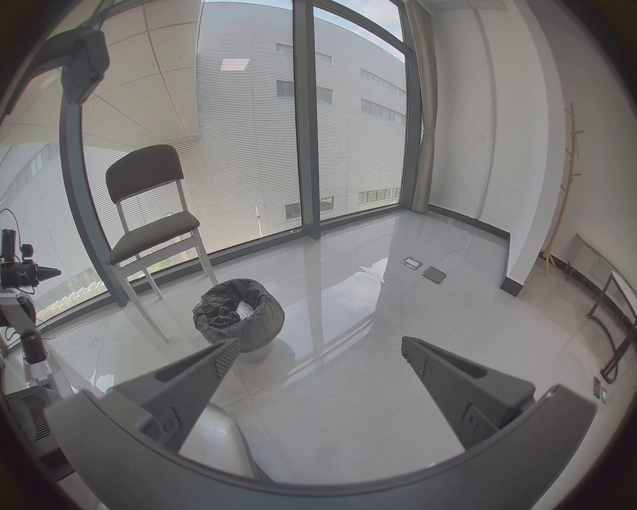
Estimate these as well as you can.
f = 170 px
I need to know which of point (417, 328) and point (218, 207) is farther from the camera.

Point (218, 207).

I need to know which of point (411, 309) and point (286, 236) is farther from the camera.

Point (286, 236).

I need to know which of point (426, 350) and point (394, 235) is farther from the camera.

Point (394, 235).

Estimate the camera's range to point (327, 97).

105.4 centimetres.

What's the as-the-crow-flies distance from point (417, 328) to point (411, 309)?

10.6 centimetres.

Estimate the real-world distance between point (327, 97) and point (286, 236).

116.4 centimetres.

